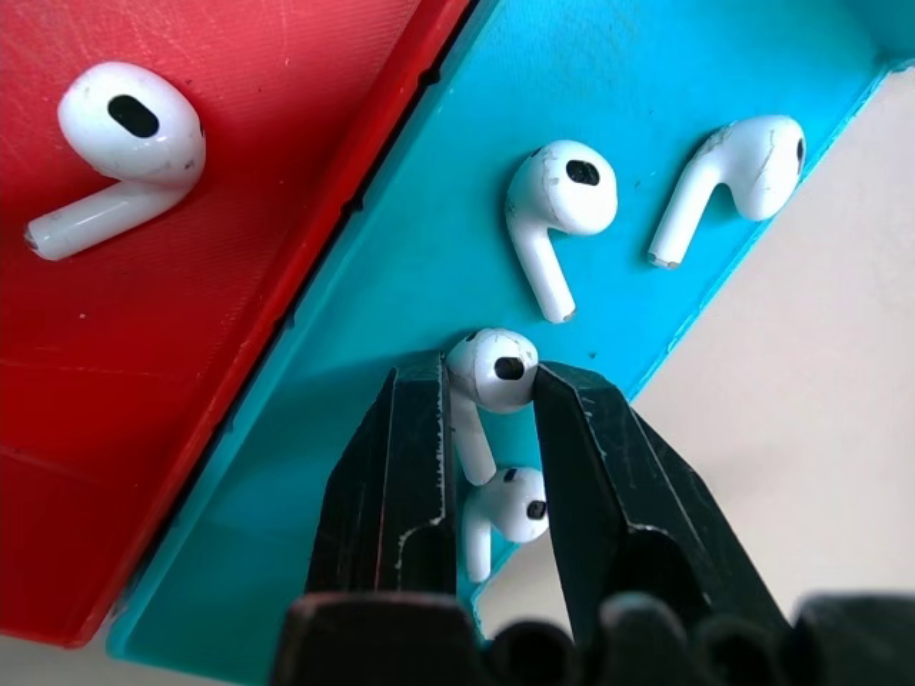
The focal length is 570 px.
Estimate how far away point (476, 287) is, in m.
0.100
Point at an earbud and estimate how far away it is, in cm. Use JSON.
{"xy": [129, 122], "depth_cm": 7.0}
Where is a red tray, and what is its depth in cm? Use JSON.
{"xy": [132, 339], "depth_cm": 9.1}
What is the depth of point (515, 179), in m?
0.092
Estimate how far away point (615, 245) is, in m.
0.104
